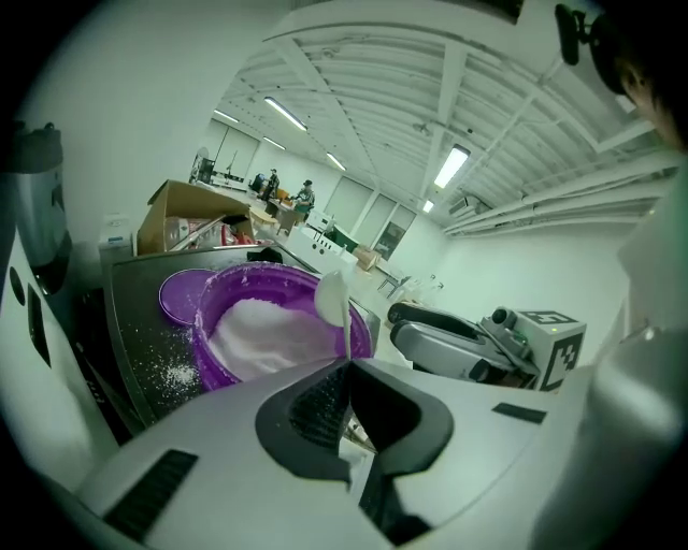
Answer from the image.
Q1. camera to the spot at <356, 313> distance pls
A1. 19.9 centimetres or so.

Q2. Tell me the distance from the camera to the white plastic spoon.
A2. Approximately 12.6 centimetres.

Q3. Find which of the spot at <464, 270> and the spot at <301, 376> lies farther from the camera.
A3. The spot at <464, 270>, I'd say.

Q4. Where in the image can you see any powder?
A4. <262, 333>

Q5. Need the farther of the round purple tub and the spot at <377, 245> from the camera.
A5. The farther one is the spot at <377, 245>.

